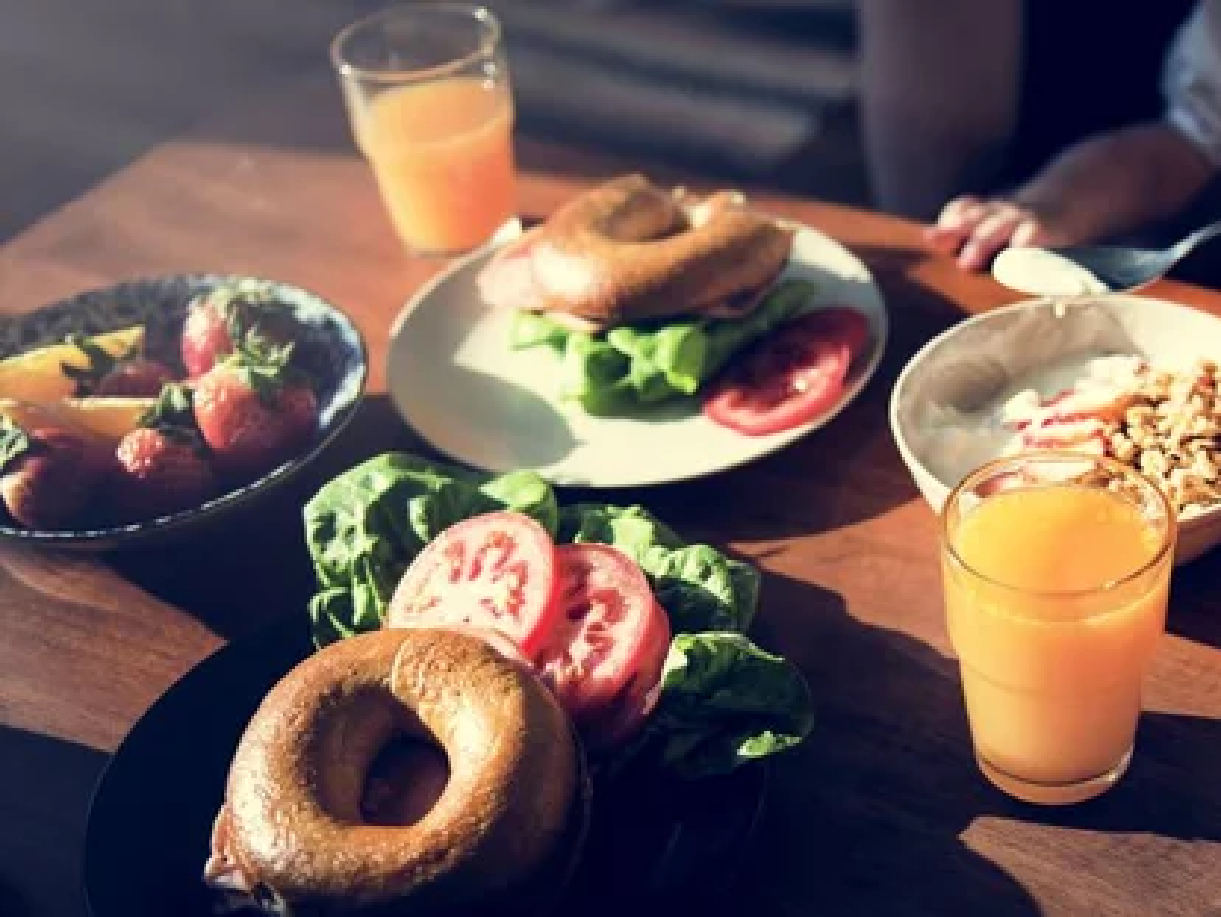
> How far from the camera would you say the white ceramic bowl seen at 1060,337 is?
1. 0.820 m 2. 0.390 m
1.
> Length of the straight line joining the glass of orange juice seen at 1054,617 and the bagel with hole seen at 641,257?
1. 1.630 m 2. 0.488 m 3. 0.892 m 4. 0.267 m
4.
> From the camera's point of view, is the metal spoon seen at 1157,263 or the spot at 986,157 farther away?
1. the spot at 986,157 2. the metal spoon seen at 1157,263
1.
